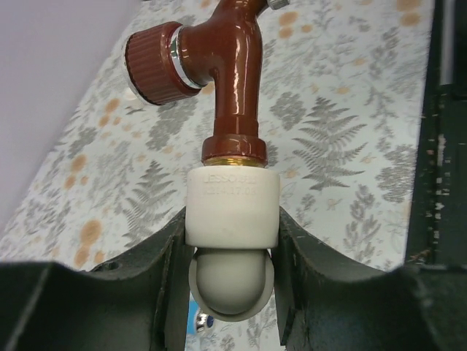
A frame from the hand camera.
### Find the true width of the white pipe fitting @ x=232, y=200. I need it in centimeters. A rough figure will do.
3 cm

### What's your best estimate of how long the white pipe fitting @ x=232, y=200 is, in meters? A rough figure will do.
0.06 m

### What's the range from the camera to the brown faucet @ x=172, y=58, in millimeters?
131 mm

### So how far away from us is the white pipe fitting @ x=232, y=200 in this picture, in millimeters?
99 mm

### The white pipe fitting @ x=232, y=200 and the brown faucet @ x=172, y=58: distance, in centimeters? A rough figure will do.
8 cm

